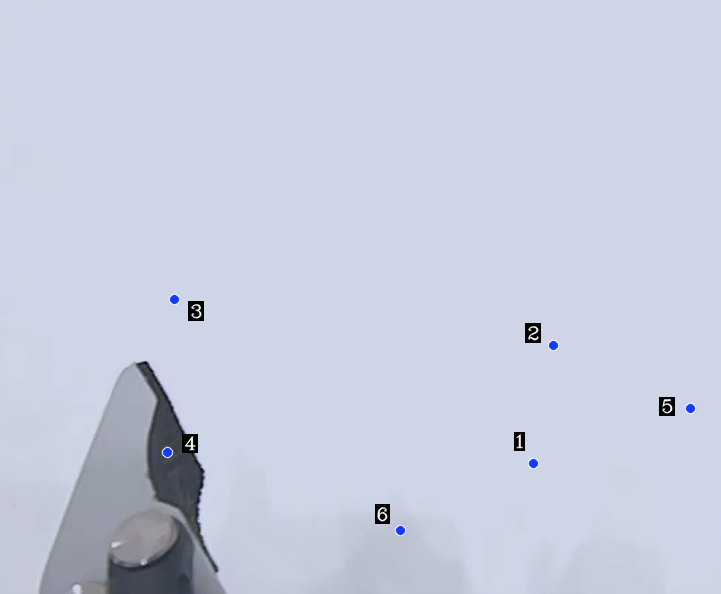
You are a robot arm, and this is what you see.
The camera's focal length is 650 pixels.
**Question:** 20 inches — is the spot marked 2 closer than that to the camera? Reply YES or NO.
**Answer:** YES

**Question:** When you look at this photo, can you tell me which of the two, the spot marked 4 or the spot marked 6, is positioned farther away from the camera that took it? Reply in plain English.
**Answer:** The more distant is the spot marked 6.

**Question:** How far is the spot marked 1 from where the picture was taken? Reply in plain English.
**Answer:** The spot marked 1 sits about 8 inches away.

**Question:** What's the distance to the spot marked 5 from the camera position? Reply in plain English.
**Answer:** 8 inches or so.

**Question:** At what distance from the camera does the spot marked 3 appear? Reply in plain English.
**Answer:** About 9 inches.

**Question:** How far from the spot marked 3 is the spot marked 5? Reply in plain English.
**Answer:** The distance is about 7 inches.

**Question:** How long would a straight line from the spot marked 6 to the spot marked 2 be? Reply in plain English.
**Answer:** Around 3 inches, point to point.

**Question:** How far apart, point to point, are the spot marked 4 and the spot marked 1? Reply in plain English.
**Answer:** approx 5 inches

